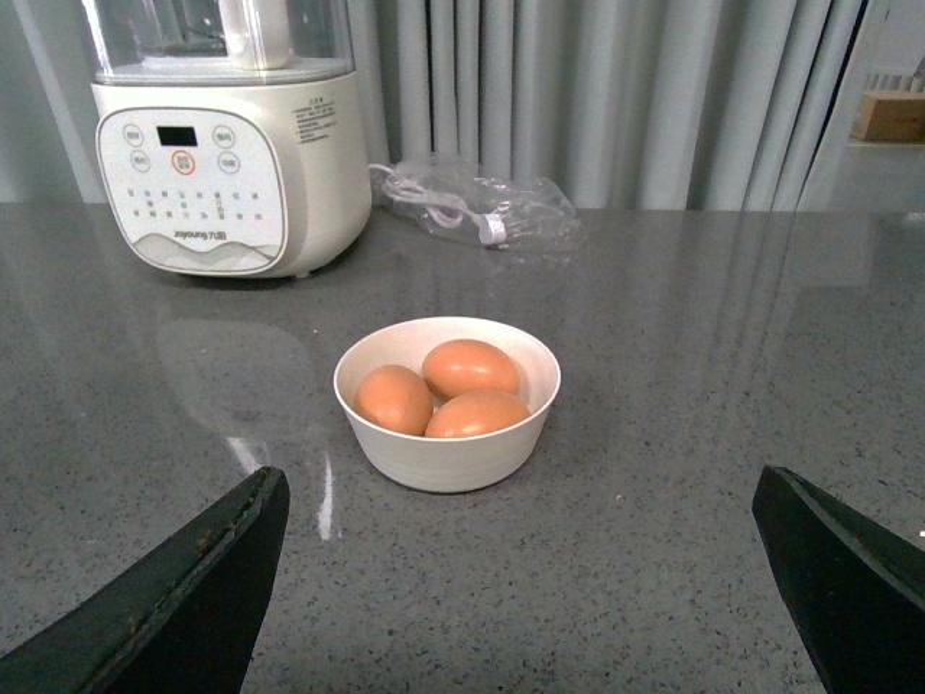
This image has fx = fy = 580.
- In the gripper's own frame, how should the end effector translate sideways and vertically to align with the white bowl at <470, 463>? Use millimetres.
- You'd move 5 mm to the left and 110 mm down.
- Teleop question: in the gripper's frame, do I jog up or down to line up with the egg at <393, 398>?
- For pointing at the egg at <393, 398>, the required vertical shift in the gripper's own frame is down.
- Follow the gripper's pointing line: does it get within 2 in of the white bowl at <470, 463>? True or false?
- False
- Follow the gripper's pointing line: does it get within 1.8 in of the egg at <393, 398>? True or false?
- False
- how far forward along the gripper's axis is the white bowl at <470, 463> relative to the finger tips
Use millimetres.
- The white bowl at <470, 463> is 133 mm ahead.
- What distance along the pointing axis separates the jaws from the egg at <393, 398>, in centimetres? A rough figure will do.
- That'd be 17 cm.
